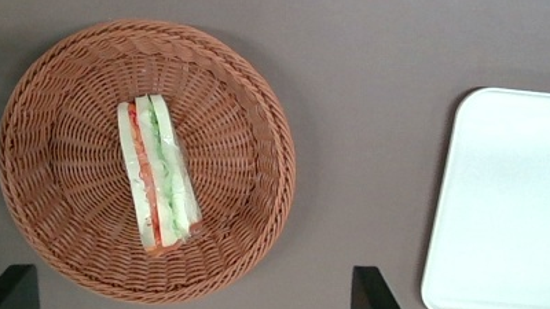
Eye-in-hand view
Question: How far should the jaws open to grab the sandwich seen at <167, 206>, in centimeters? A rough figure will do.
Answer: approximately 5 centimeters

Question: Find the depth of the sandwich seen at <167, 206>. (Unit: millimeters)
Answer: approximately 471 millimeters

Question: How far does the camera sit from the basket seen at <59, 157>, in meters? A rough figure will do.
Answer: approximately 0.57 meters

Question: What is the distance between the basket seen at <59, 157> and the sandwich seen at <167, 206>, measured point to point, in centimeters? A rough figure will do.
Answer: approximately 16 centimeters

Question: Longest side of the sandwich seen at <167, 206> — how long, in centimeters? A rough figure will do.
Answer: approximately 15 centimeters

